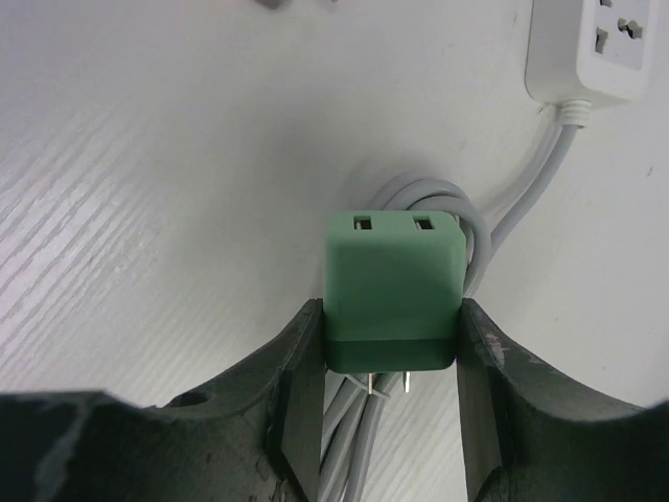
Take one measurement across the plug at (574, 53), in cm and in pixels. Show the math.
Actual size ≈ 5.6 cm
Endpoints: (528, 53), (651, 53)
Size in pixels = 651 - 528 = 123 px
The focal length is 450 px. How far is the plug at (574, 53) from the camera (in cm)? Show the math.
Distance from the camera = focal length · actual size / size in pixels = 450 · 5.6 / 123 = 20.5 cm
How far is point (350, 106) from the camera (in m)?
0.181
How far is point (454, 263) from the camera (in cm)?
12.6
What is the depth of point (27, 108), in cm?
13.7
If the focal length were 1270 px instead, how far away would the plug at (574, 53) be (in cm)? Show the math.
Distance from the camera = focal length · actual size / size in pixels = 1270 · 5.6 / 123 = 57.8 cm
